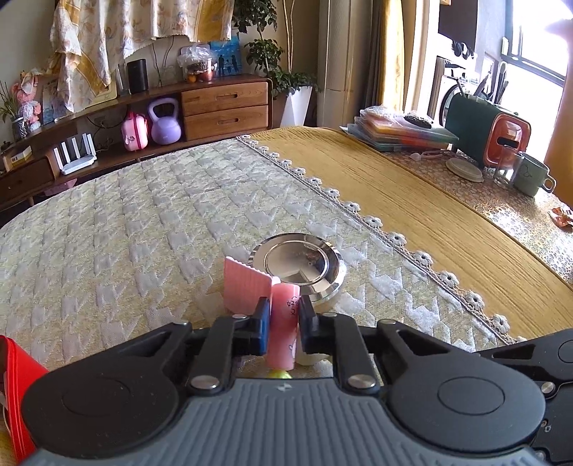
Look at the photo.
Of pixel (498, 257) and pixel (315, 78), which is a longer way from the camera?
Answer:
pixel (315, 78)
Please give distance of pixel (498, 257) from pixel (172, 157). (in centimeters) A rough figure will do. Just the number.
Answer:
50
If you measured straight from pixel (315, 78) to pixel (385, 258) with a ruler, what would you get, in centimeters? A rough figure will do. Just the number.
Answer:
171
